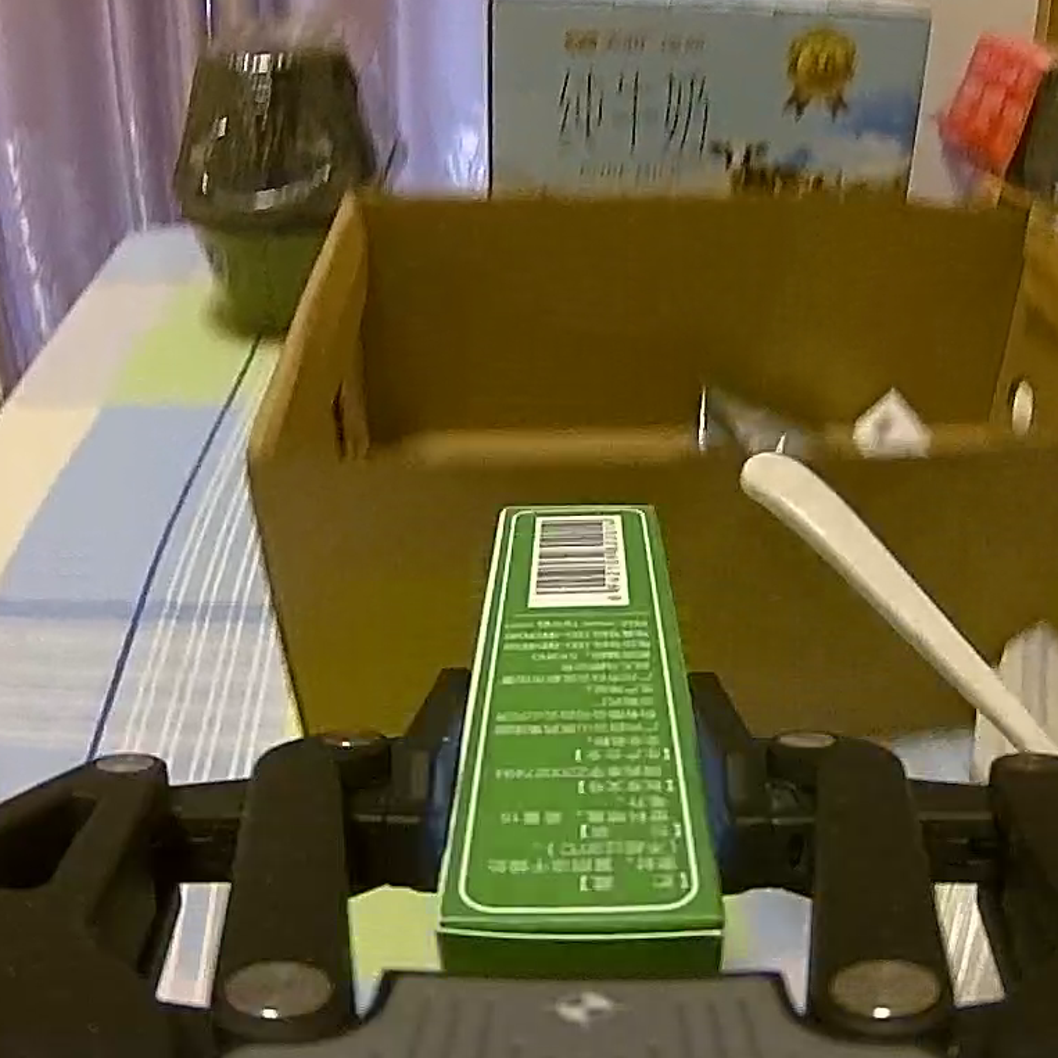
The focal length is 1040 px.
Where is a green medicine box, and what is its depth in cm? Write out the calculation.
Position in the image: (599, 696)
Opposite edges: (462, 741), (696, 741)
Size in the image = 696 - 462 = 234 px
Actual size ≈ 2.7 cm
Distance from the camera = focal length · actual size / size in the image = 1040 · 2.7 / 234 = 12.0 cm
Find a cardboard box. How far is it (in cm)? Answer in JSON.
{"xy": [476, 358], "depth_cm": 49.5}
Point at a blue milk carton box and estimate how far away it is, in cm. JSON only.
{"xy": [614, 82], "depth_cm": 59.0}
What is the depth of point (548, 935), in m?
0.082
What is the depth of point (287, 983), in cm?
6.1
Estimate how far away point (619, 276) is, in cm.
47.7
